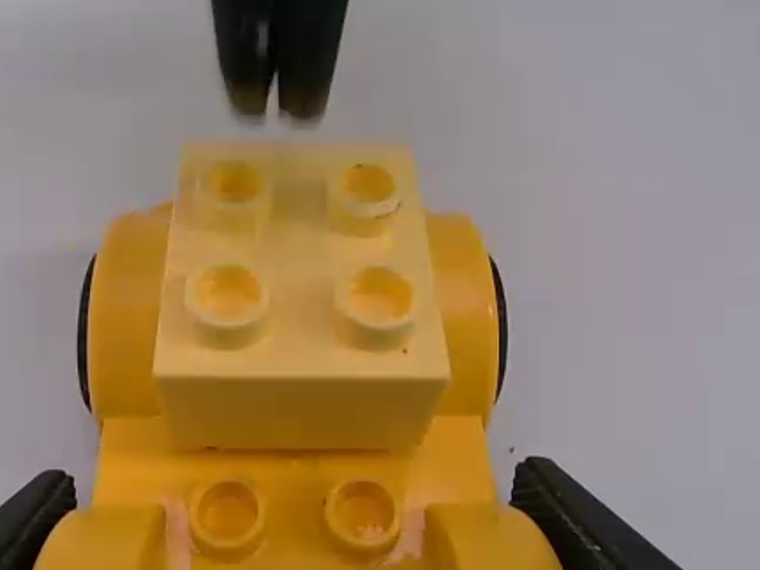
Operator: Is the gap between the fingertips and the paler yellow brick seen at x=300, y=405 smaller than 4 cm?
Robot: yes
